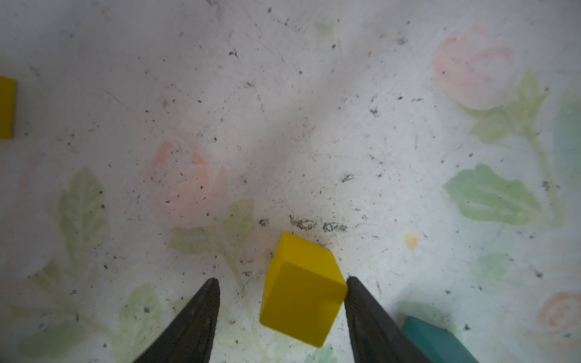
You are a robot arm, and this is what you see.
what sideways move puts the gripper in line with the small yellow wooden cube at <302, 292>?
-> 0.009 m to the right
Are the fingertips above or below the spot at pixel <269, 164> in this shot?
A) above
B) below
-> B
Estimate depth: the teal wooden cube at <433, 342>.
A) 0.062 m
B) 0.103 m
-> B
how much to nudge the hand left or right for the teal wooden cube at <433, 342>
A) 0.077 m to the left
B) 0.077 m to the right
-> B
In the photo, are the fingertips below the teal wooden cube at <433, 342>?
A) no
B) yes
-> A
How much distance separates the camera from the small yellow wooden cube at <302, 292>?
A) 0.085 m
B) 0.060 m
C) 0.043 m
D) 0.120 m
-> A
